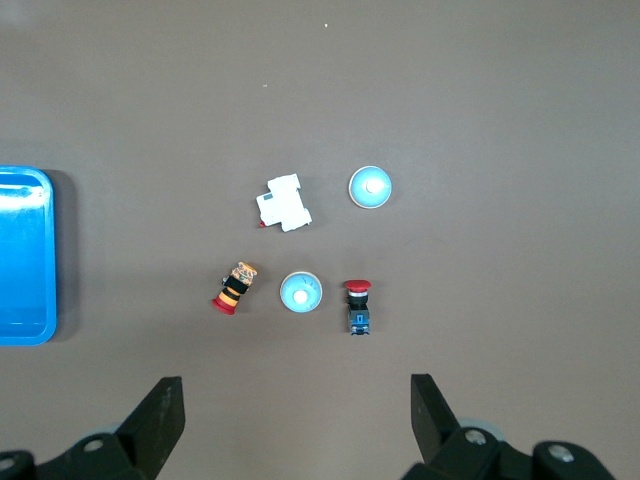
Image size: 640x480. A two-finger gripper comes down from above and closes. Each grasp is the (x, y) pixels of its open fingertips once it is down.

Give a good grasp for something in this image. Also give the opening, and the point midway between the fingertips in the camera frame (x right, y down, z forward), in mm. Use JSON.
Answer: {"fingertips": [[341, 306], [372, 303]], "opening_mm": 48, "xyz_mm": [54, 98, 597]}

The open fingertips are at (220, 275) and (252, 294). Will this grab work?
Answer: Yes

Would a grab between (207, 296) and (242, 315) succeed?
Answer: Yes

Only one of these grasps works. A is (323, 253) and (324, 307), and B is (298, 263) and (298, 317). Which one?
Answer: B

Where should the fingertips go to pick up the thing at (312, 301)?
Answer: [[274, 286], [328, 294]]

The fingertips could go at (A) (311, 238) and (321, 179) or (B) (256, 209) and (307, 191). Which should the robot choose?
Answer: B

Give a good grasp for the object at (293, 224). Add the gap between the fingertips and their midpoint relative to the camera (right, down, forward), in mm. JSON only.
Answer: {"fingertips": [[275, 230], [288, 171]], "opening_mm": 90, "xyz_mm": [-60, -61, 583]}

